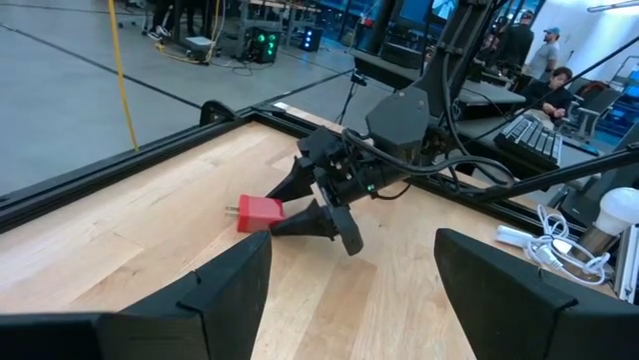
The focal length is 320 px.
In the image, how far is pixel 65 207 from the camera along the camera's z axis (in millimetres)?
356

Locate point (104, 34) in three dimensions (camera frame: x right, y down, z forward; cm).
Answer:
(-264.8, -180.8, 389.3)

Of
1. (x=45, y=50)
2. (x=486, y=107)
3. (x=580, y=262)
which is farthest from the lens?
(x=45, y=50)

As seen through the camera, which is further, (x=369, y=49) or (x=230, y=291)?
(x=369, y=49)

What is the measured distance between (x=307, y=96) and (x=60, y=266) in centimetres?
351.9

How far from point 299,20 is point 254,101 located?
268.9 centimetres

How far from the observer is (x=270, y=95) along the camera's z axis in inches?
141.36

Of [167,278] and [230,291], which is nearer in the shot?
[230,291]

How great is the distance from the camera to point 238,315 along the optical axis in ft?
0.251

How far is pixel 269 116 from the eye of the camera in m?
0.713

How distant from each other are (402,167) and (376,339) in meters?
0.176

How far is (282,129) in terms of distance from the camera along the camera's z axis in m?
0.700

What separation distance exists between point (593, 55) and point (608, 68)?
9.10 inches

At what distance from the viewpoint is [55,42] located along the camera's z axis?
10.542 ft

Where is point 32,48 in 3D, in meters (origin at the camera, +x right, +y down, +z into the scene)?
(-2.637, -1.226, 2.920)

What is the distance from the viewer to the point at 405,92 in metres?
0.356

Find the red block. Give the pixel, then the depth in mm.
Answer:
(261, 212), 404 mm

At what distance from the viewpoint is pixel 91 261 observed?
30.8 cm
